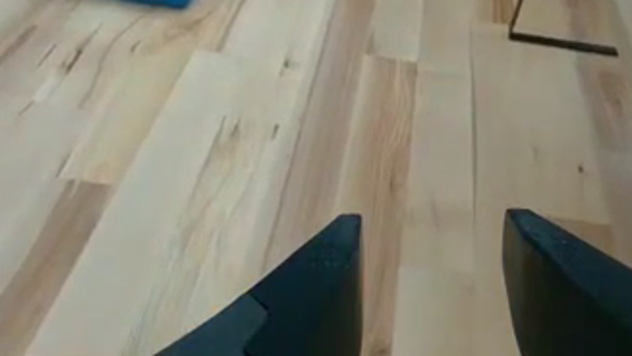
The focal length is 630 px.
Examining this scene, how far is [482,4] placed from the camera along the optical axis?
0.577 metres

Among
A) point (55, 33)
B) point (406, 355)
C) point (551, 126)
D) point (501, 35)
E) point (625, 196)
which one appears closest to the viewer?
point (406, 355)

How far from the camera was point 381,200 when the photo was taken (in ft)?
1.319

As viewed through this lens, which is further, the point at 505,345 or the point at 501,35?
the point at 501,35

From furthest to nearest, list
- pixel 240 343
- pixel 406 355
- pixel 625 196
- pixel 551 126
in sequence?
pixel 551 126
pixel 625 196
pixel 406 355
pixel 240 343

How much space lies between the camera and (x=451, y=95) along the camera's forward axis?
1.573 feet

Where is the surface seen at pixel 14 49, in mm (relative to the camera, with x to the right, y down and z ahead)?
(-224, -97, 482)

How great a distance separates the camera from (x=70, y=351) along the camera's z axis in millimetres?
323

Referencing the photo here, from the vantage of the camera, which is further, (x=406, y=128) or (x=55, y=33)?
(x=55, y=33)

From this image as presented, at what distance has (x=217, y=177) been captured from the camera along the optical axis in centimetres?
40.7

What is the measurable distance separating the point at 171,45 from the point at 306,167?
6.52 inches

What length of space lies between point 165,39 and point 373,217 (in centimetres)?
23.4

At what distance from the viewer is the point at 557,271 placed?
7.9 cm

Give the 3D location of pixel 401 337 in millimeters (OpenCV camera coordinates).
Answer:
(46, 84, 336)

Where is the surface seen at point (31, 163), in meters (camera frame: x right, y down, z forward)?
(-0.175, -0.010, 0.405)

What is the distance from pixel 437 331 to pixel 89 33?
35.2 centimetres

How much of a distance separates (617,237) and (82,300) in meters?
0.320

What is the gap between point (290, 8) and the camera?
54.9 cm

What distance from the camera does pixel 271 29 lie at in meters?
0.522

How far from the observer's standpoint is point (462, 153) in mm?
435

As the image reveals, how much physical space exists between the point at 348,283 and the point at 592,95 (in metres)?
0.471

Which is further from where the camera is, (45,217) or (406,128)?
(406,128)

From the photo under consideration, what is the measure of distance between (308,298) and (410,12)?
519 mm
